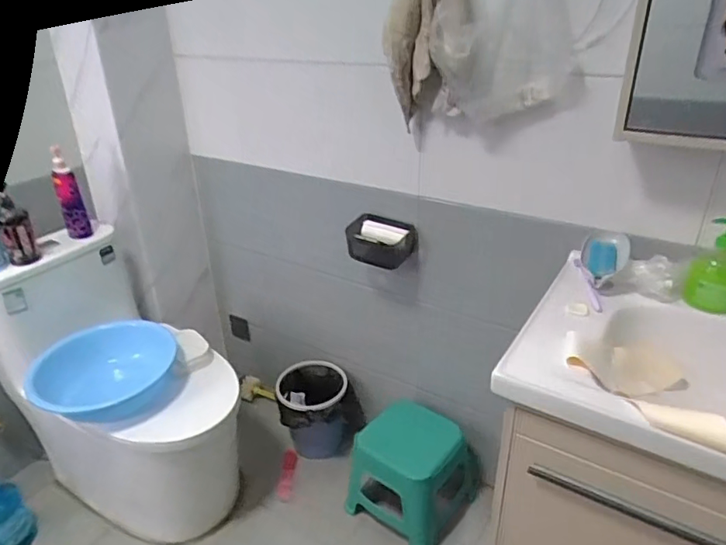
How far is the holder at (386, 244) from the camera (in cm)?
131.2
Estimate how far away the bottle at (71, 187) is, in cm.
133.9
